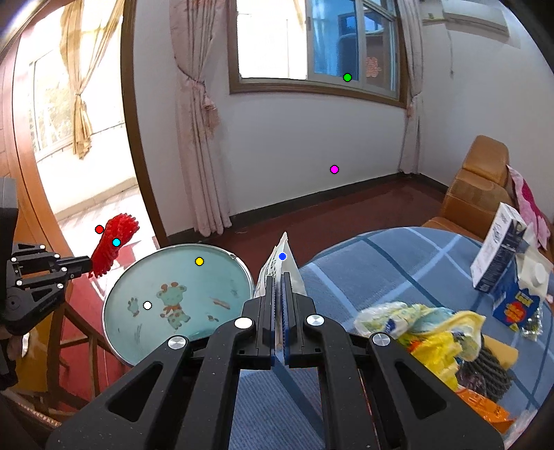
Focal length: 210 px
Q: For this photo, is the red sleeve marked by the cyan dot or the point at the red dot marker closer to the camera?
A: red sleeve marked by the cyan dot
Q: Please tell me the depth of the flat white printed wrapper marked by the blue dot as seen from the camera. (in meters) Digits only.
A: 0.13
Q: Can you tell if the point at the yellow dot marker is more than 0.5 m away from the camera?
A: no
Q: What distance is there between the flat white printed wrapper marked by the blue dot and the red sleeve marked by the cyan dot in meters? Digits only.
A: 0.17
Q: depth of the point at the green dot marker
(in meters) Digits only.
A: 1.32
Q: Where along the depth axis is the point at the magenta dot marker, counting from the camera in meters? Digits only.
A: 1.62
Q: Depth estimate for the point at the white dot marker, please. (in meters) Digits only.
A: 0.31
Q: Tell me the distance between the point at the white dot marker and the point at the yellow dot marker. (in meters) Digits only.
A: 0.13
